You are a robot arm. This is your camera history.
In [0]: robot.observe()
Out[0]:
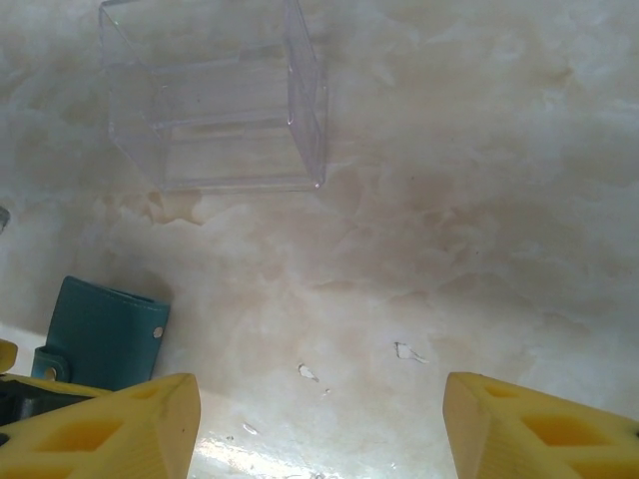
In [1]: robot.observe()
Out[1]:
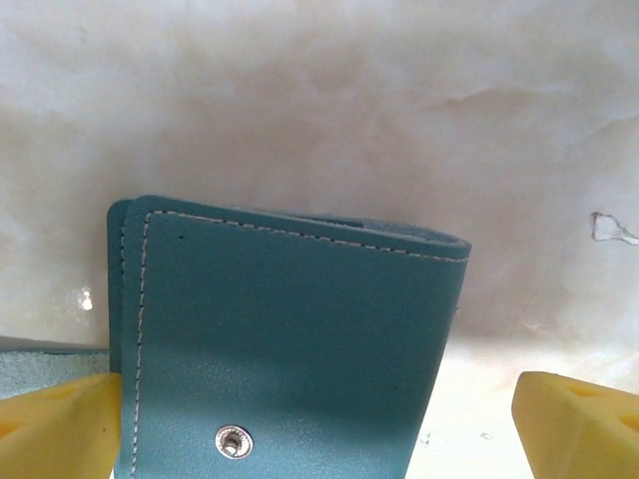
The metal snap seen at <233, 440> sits 0.087m from the camera.
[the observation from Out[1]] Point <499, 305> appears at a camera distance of 0.107m.
